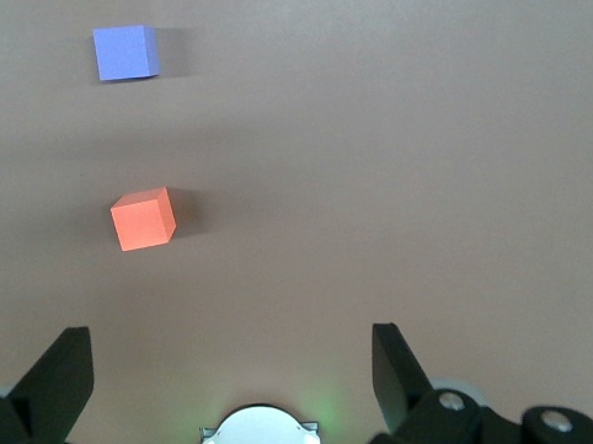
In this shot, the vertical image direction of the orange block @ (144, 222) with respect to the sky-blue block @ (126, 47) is down.
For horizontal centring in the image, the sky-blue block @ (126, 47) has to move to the right.
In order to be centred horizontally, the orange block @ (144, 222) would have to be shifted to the right.
